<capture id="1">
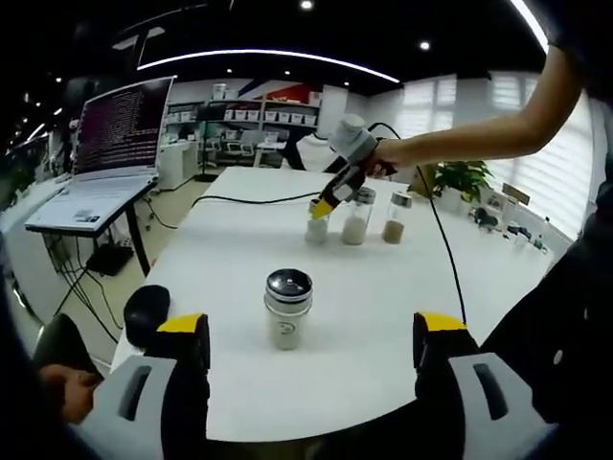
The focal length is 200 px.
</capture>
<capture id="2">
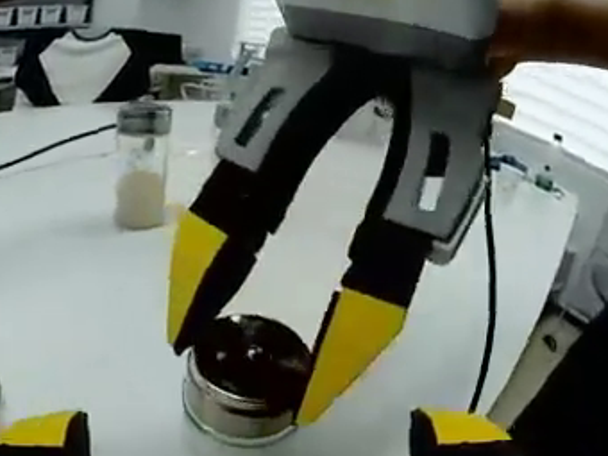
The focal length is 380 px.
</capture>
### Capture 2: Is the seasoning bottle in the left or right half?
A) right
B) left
B) left

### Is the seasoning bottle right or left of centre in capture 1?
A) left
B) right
B) right

